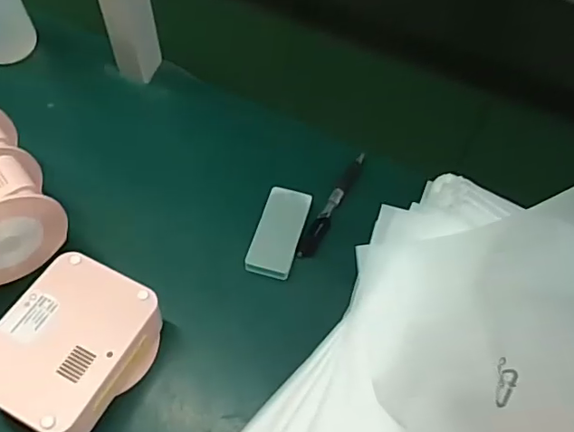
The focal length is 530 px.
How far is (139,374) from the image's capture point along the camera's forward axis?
42.6 centimetres

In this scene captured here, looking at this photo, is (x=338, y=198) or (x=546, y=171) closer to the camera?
(x=338, y=198)

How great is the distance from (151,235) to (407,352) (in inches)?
13.87

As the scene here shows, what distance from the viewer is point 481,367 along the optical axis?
0.35 metres

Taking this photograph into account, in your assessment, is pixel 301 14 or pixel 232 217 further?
pixel 301 14

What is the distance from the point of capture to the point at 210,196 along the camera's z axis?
2.025 feet

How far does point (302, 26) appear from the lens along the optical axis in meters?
0.81

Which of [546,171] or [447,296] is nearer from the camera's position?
[447,296]

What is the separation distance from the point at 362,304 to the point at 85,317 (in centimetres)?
21.8

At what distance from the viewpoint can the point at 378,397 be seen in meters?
0.37

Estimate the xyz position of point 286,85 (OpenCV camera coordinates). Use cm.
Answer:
(-0.1, -18.7, 76.4)

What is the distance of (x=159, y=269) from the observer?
617 millimetres

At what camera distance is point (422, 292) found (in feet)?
1.34

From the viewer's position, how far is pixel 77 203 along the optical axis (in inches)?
24.30

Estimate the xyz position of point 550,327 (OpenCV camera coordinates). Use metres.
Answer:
(0.167, 0.071, 0.336)

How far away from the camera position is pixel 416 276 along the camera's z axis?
0.41 m

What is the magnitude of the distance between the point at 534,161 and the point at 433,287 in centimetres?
36.4

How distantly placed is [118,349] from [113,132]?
0.31 metres

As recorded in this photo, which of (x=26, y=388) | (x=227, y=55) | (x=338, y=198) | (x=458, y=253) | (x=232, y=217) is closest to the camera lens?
(x=26, y=388)

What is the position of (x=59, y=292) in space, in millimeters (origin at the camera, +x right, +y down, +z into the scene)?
(-182, 61, 415)

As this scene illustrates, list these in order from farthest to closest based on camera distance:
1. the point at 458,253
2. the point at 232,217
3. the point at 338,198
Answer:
1. the point at 232,217
2. the point at 338,198
3. the point at 458,253

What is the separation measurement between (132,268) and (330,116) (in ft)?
1.06

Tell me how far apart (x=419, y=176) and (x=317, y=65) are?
27.1cm
